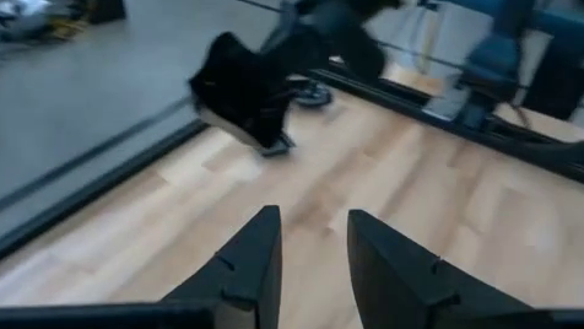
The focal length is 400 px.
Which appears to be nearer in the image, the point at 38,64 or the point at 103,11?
the point at 38,64

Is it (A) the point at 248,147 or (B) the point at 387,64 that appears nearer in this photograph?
(B) the point at 387,64

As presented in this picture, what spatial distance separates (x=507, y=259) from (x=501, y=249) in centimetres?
1.5

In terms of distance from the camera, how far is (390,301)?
0.076m

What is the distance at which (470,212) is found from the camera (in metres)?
0.565

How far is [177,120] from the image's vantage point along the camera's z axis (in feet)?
7.218

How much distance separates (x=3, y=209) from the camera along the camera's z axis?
1634 mm

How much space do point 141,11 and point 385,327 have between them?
3.786 m

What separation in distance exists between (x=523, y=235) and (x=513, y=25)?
29.9 centimetres

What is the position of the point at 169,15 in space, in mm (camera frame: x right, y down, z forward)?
(-1047, -1278, 3346)

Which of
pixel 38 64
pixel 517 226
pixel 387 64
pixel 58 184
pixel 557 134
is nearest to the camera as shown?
pixel 387 64

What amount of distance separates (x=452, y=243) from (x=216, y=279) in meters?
0.513

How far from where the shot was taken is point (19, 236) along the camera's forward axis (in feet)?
1.538

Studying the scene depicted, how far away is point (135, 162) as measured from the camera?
23.01 inches

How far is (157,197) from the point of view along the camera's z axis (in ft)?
1.809

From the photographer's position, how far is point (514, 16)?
567 millimetres

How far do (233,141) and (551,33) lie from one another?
74.2 centimetres

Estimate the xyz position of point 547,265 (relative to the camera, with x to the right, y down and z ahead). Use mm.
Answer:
(321, 127, 504)

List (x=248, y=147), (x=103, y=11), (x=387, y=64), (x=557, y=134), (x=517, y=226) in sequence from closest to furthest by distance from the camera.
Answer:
(x=387, y=64), (x=517, y=226), (x=248, y=147), (x=557, y=134), (x=103, y=11)

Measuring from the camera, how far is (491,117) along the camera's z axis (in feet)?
2.236

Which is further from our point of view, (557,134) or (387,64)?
(557,134)

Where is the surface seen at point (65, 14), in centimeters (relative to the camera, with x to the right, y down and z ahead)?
(-177.6, -117.8, 302.7)

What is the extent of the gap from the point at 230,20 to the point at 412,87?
9.489 ft
